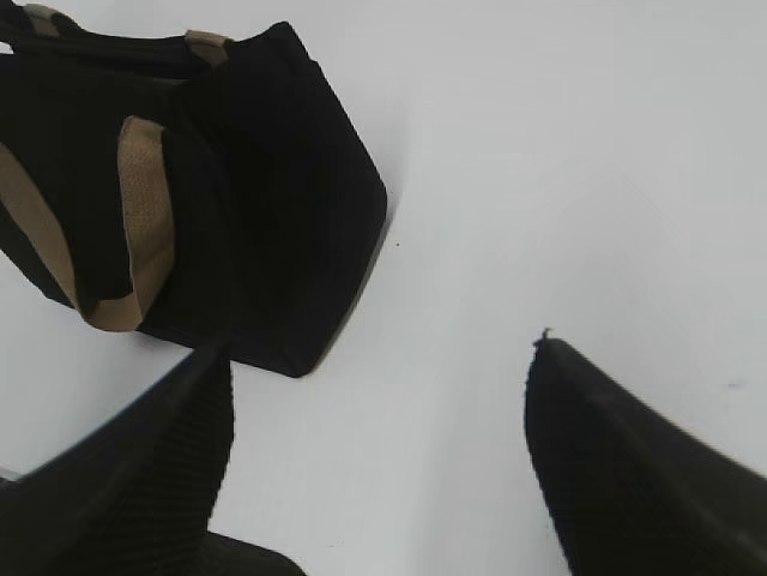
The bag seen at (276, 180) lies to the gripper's left.
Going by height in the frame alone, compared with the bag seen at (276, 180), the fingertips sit lower.
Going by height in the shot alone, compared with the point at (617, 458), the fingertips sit higher.
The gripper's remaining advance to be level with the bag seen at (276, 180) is 21.2 centimeters.
